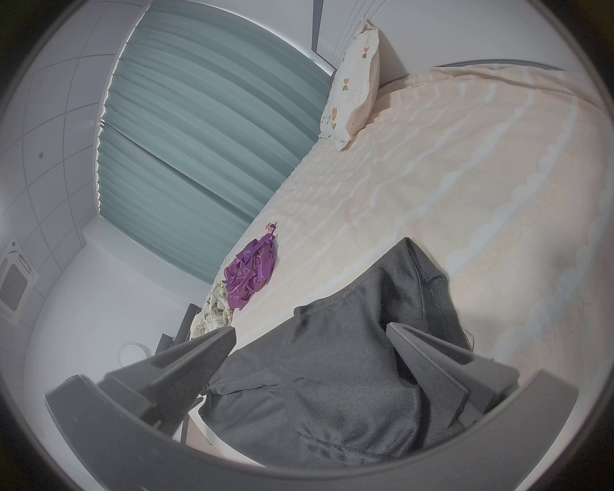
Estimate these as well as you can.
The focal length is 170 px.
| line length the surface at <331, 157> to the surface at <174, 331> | 313.5 centimeters |
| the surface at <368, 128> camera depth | 41.5 centimeters |
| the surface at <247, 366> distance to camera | 27.1 centimeters |
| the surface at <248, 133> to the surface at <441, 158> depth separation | 111.9 centimeters |
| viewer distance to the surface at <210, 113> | 110.2 centimeters |
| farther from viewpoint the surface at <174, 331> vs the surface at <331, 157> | the surface at <174, 331> |
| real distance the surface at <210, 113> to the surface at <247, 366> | 180.5 centimeters |
